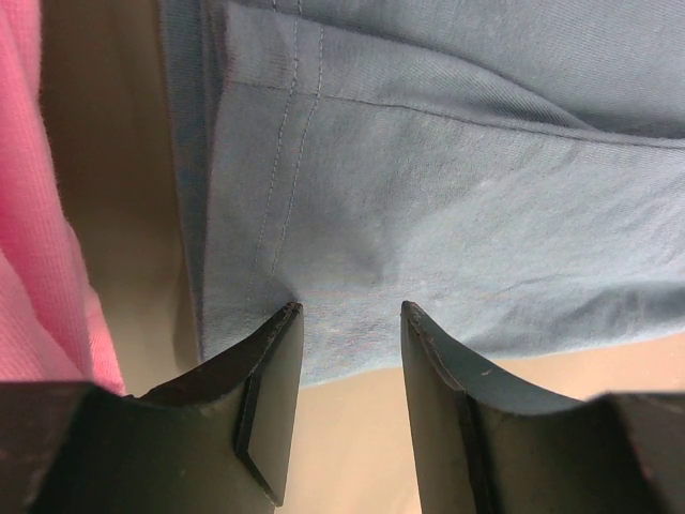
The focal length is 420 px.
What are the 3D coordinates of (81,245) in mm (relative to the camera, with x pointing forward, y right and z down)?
(118, -76, -3)

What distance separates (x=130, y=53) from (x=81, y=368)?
0.071 meters

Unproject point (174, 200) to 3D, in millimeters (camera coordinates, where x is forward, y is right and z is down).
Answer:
(119, -49, -16)

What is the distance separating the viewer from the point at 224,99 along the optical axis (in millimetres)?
92

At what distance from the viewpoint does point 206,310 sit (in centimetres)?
13.8

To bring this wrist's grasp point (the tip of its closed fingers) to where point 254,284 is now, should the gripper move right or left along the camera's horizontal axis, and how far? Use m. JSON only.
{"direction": "left", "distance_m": 0.032}

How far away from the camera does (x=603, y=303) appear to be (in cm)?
20.5

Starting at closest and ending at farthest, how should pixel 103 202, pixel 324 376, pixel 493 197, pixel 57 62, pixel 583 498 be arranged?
pixel 583 498, pixel 57 62, pixel 103 202, pixel 493 197, pixel 324 376

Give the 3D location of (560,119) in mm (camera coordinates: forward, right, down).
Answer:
(128, 66, -43)

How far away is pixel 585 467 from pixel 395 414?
0.211 meters

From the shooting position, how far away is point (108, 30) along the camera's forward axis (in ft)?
0.294

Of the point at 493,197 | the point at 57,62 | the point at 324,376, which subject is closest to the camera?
the point at 57,62

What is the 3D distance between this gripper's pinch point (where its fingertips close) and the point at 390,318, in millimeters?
31

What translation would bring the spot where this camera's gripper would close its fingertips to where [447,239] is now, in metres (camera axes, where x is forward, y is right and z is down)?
(0.000, 0.035, -0.026)

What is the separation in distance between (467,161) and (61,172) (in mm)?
109

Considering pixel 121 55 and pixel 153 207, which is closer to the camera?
pixel 121 55

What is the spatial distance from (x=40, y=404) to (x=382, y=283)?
0.423ft

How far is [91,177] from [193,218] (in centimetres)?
2.8

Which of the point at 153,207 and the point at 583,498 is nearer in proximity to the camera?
the point at 583,498

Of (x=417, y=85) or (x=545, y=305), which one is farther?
(x=545, y=305)

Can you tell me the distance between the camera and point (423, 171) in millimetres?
121

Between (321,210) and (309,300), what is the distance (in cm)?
4.0

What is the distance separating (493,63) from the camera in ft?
0.398

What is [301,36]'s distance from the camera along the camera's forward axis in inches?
3.56

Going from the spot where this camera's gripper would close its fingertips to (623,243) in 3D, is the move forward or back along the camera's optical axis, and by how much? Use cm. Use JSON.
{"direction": "forward", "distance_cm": 2.3}

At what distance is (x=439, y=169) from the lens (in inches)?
4.79

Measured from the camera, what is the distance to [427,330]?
0.368 feet
